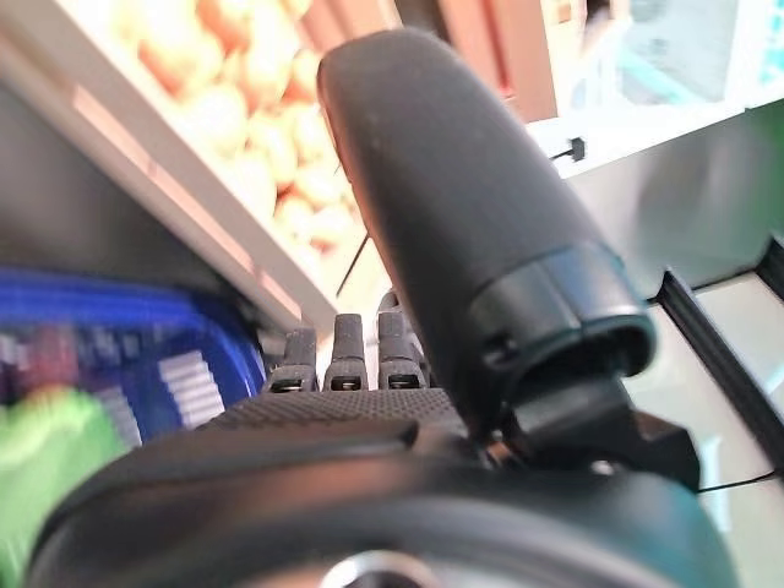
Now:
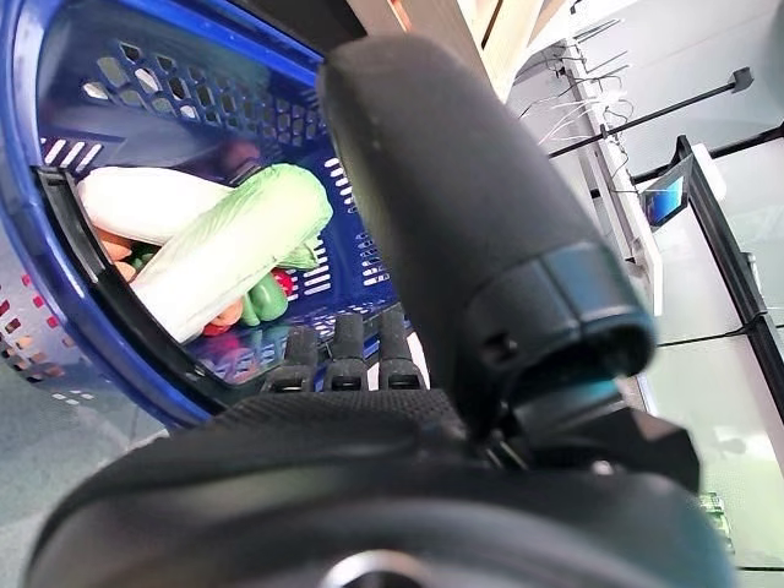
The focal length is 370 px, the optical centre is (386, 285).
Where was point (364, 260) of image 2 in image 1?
hidden
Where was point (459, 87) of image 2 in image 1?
on the gripper
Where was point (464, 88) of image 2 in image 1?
on the gripper
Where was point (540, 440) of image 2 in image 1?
on the gripper
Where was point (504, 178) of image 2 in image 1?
on the gripper
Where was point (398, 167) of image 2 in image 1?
on the gripper
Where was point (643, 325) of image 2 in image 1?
on the gripper
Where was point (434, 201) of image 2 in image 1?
on the gripper
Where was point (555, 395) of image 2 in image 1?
on the gripper
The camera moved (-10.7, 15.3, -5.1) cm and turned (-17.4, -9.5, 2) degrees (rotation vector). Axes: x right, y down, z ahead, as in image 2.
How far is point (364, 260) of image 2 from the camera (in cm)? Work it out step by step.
In image 1: hidden, so can't triangulate
Depth: about 57.1 cm
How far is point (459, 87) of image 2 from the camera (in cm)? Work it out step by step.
In image 1: it moves with the camera, so can't triangulate
Depth: about 7.1 cm
